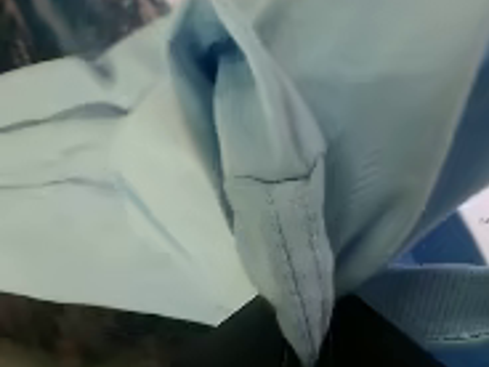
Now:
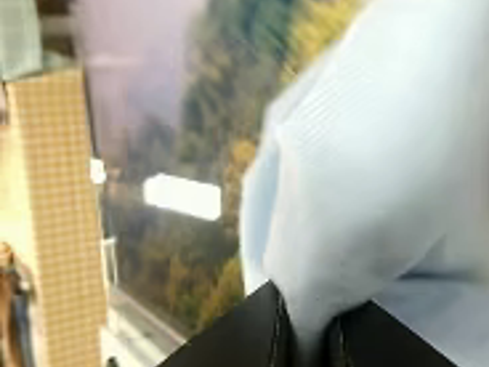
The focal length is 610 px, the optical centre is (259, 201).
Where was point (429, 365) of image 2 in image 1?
on the gripper
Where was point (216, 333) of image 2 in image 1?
on the gripper
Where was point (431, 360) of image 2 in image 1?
on the gripper
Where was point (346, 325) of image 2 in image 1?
on the gripper
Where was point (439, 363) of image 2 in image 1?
on the gripper
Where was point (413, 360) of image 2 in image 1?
on the gripper
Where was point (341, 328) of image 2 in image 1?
on the gripper
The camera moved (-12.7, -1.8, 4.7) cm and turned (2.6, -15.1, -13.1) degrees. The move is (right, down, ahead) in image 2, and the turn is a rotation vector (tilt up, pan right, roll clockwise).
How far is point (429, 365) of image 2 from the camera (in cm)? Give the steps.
Same point in image 1: it moves with the camera, so can't triangulate
Estimated depth ≈ 10.8 cm
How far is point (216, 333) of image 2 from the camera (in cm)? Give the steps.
Same point in image 1: it moves with the camera, so can't triangulate
Estimated depth ≈ 12.1 cm
